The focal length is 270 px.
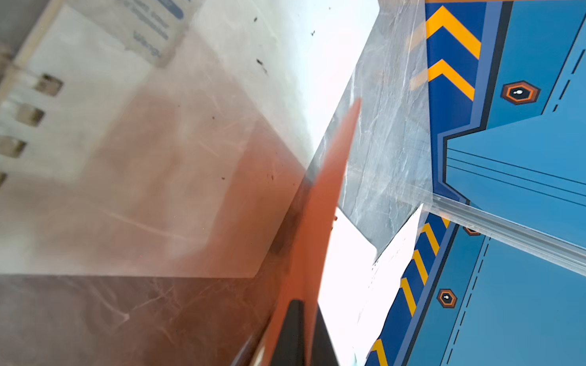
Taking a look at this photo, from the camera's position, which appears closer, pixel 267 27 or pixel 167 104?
pixel 167 104

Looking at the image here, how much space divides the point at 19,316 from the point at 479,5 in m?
0.446

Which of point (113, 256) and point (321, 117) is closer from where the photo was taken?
point (113, 256)

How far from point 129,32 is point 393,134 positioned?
304 mm

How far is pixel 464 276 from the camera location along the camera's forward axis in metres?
0.694

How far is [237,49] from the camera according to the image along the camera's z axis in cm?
12.8

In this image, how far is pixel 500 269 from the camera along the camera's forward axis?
2.182 feet

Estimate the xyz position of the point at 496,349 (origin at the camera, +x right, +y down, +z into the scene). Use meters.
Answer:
(0.467, 0.355, 0.611)

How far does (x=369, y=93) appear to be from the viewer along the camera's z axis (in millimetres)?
250

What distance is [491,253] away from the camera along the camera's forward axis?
0.687 m

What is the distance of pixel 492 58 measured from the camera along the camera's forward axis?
33.9 centimetres

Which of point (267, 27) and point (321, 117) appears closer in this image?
point (267, 27)

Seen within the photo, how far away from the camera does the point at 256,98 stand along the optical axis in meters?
0.147

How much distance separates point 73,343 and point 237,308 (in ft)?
0.315

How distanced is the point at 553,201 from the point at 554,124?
9.05 inches

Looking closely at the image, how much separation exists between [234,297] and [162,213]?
9.0 centimetres

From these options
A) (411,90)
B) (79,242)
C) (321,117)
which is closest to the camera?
(79,242)

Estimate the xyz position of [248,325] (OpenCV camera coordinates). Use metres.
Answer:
(-0.034, 0.103, 0.216)

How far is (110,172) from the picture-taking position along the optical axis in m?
0.107

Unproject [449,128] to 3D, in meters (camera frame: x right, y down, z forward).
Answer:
(0.311, -0.103, 0.504)

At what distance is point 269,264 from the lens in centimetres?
21.1

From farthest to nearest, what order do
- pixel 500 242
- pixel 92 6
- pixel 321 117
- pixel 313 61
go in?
pixel 500 242 > pixel 321 117 > pixel 313 61 > pixel 92 6

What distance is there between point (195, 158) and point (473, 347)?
0.783 metres
